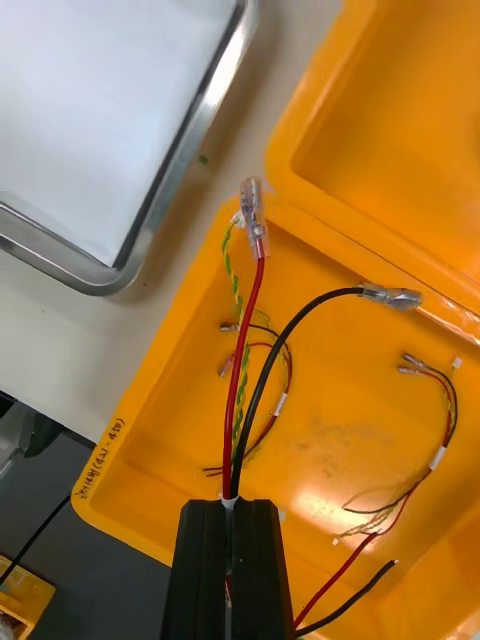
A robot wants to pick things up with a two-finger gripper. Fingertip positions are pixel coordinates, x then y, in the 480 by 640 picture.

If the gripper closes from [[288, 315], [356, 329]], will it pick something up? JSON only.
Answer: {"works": false, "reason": "misses"}

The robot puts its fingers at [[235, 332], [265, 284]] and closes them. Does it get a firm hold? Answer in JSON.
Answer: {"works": false, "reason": "finger_hits_object"}

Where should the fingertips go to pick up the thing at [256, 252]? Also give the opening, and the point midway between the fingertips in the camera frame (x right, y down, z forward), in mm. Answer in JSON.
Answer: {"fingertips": [[224, 258], [286, 279]], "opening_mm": 27, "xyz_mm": [10, -21, 164]}

